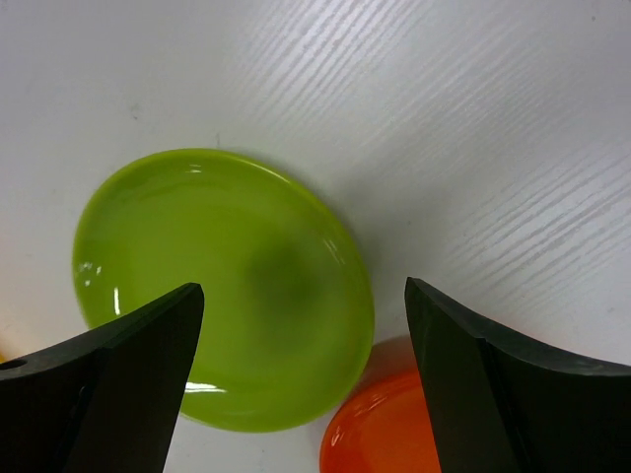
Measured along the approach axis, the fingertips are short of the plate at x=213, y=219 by 4.7 cm.
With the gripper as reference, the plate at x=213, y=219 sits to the left.
